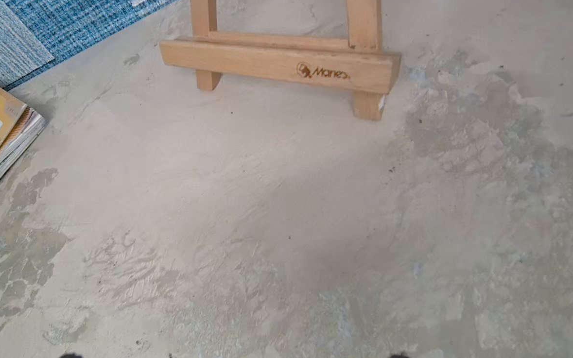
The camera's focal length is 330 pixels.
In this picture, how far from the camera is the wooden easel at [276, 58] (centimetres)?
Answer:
Its depth is about 23.8 cm.
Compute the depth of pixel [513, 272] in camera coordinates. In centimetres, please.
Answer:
20.4 cm or so.
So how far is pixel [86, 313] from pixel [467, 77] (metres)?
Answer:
0.339 m or so.
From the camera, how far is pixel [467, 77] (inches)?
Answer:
It's 10.5 in away.
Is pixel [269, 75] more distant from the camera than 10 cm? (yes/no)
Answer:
yes
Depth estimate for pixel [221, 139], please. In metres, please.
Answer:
I'd estimate 0.292 m.
